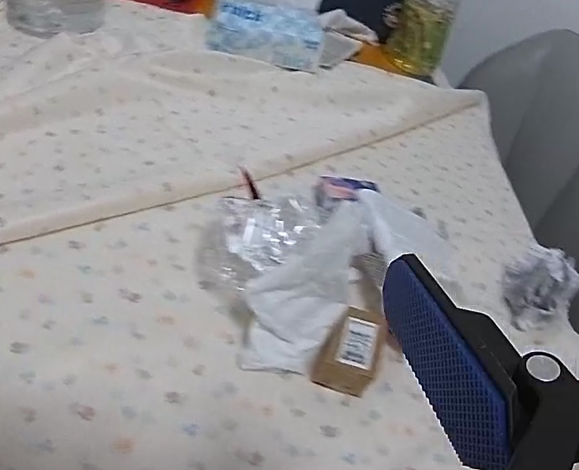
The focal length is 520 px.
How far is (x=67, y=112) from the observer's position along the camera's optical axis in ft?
1.316

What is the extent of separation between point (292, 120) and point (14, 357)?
362 mm

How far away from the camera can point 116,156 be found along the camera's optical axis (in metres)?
0.390

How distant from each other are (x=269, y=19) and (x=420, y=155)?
0.237m

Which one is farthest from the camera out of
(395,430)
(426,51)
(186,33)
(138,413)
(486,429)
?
(426,51)

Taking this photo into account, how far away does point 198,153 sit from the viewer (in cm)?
42.7

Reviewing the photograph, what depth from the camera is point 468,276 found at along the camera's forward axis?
1.385ft

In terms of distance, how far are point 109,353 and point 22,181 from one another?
15.4cm

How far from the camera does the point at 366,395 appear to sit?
0.307 meters

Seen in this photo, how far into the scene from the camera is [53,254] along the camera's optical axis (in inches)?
11.92

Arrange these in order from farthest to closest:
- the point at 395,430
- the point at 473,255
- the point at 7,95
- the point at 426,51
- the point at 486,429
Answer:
1. the point at 426,51
2. the point at 473,255
3. the point at 7,95
4. the point at 395,430
5. the point at 486,429

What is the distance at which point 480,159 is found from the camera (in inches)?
23.48

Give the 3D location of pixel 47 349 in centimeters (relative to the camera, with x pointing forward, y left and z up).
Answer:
(25.6, 12.7, -6.8)

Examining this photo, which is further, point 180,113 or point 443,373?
point 180,113

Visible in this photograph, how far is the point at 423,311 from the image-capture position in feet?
0.336

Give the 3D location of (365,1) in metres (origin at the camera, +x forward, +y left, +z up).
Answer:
(0.749, -0.132, 0.358)

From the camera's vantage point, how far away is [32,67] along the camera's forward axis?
0.424m

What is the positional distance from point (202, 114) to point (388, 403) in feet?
1.026

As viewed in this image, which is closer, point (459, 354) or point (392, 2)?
point (459, 354)

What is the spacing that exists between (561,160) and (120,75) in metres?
0.680

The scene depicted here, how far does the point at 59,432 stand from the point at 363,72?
0.587 m

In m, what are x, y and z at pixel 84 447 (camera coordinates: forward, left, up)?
(0.226, 0.092, -0.110)

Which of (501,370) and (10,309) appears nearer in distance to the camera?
(501,370)
